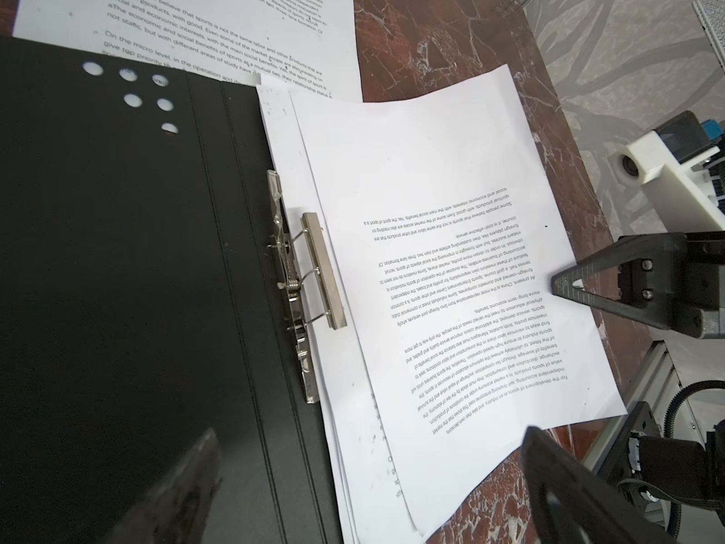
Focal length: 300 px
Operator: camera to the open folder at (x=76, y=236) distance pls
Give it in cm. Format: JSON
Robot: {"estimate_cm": 14.4}
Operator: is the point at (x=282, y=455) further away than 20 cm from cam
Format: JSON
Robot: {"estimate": false}
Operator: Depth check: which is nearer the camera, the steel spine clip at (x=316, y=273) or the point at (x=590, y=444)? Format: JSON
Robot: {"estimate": "steel spine clip at (x=316, y=273)"}
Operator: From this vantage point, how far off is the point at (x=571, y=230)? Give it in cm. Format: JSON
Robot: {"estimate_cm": 46.5}
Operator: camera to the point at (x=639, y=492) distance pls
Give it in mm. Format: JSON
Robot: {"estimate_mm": 352}
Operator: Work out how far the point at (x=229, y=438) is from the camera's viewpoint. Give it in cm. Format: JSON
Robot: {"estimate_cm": 15.6}
